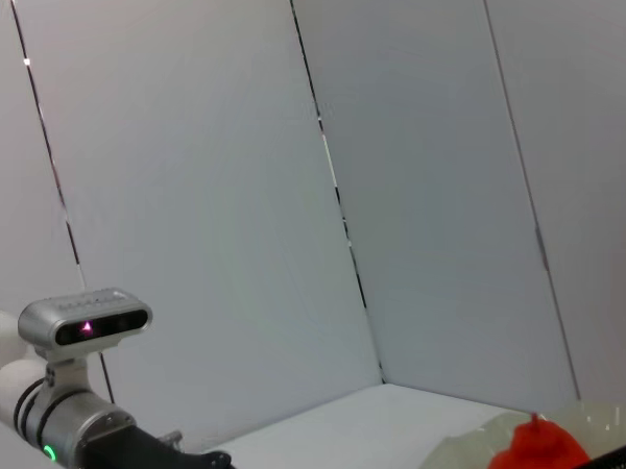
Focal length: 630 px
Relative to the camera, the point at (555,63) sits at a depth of 60.5 cm.
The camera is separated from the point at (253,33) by 101.9 cm.
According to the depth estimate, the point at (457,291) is 81.7 cm from the camera.
